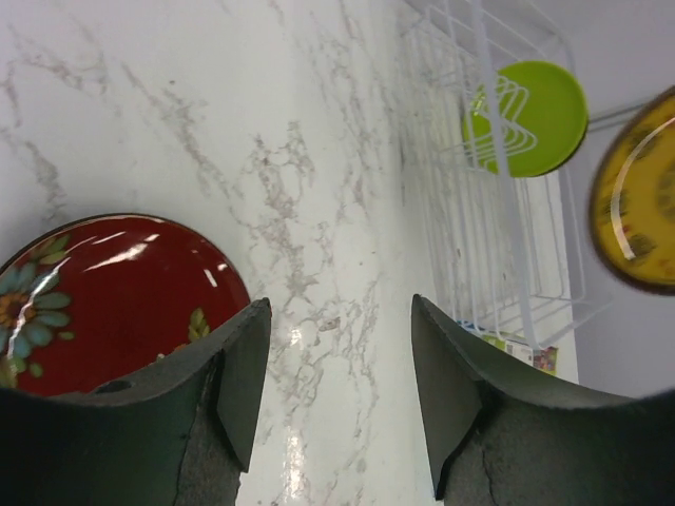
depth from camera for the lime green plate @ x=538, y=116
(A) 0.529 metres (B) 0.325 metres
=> A
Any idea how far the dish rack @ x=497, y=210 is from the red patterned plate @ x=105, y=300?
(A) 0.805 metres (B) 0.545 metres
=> B
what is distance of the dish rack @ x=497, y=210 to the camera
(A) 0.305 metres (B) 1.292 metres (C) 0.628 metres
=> C
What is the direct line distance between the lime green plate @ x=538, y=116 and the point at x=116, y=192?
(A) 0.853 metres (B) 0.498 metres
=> B
